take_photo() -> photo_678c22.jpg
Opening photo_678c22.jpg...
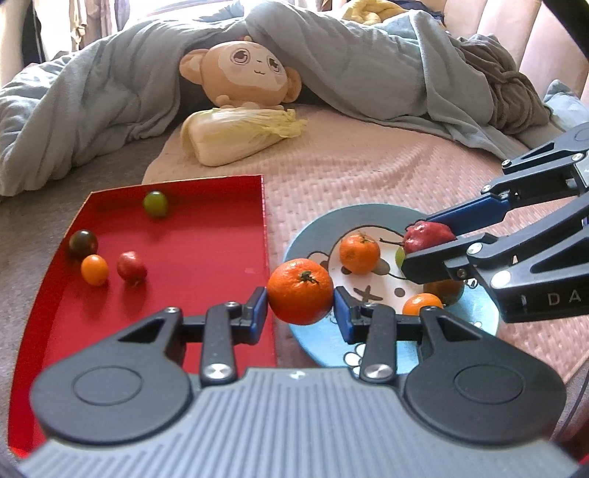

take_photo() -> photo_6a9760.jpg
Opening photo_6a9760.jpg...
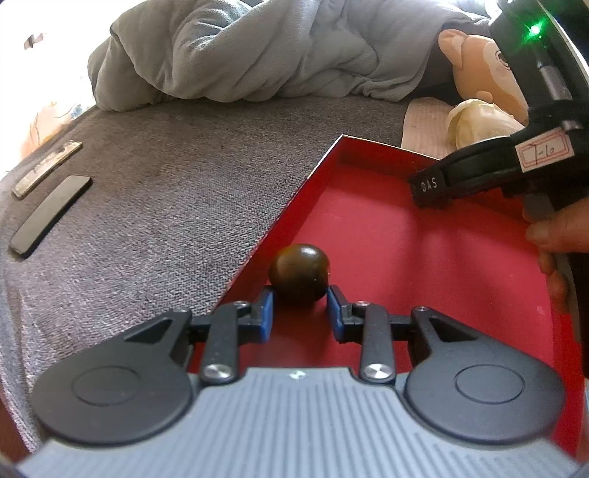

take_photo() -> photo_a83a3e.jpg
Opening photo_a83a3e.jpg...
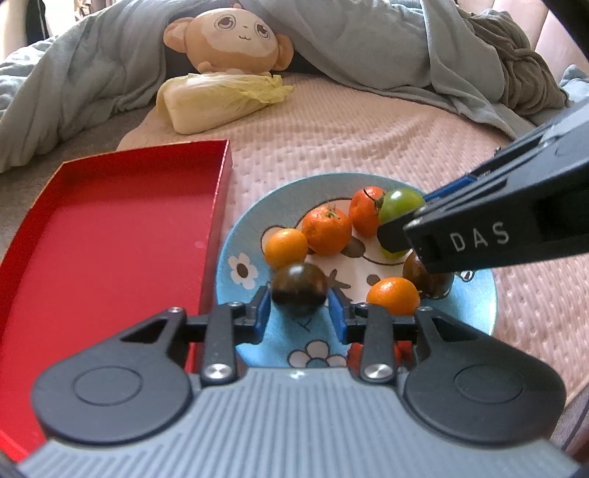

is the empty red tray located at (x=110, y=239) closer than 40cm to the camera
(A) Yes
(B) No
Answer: A
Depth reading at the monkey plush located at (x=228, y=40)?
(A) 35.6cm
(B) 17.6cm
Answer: A
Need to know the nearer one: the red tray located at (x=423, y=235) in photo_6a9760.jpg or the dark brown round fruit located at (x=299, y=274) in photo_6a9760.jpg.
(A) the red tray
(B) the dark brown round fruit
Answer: B
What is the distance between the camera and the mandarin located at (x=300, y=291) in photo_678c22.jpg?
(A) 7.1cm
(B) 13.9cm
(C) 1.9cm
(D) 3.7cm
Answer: B
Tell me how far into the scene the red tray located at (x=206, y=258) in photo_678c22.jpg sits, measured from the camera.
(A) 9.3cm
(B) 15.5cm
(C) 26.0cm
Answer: C
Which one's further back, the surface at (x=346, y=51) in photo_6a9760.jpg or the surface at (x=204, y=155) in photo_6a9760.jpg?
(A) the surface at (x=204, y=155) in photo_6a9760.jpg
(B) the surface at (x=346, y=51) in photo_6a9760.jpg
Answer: B
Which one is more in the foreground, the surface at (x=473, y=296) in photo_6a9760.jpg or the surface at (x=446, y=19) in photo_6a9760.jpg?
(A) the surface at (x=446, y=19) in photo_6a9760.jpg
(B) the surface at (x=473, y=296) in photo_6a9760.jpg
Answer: B
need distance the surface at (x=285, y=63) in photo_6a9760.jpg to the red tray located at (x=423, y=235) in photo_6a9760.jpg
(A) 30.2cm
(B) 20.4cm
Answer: A
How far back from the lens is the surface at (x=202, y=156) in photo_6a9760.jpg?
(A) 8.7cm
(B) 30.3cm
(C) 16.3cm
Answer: B
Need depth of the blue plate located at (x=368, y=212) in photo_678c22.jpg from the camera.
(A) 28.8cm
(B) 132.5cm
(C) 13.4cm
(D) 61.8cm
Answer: A
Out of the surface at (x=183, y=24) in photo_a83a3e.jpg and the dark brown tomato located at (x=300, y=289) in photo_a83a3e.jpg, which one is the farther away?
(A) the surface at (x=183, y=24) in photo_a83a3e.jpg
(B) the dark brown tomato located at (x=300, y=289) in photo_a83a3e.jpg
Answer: A
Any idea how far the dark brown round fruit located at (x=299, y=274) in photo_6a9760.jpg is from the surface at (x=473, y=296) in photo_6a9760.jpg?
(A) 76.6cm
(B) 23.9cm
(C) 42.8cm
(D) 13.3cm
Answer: D
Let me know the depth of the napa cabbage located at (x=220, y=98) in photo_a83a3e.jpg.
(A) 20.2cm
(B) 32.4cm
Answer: B
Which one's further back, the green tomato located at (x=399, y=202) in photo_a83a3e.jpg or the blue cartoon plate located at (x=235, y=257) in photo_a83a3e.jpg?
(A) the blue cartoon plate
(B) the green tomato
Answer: A
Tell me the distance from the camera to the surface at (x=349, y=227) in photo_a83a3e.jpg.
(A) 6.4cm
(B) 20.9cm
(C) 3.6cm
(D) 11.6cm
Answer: B
